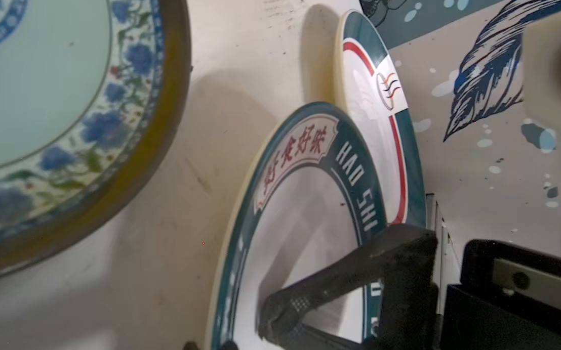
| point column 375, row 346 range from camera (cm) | 15.8 |
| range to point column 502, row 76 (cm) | 48.1 |
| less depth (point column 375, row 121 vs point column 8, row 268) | point column 8, row 268 |
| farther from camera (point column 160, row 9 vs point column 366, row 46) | point column 366, row 46 |
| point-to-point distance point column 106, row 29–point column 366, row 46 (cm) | 28.0 |
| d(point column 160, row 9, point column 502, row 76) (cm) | 48.0 |
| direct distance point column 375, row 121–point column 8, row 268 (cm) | 33.2 |
